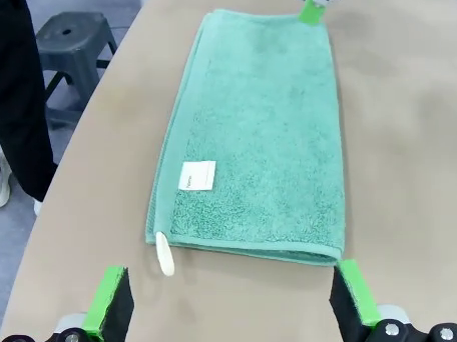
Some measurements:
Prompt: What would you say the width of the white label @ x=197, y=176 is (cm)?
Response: 3.0

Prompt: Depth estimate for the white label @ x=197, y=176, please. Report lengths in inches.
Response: 13.0

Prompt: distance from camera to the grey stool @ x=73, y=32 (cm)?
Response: 118.4

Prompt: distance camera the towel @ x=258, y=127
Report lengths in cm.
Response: 36.7

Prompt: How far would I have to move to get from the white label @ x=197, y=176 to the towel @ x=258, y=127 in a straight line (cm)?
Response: 8.5

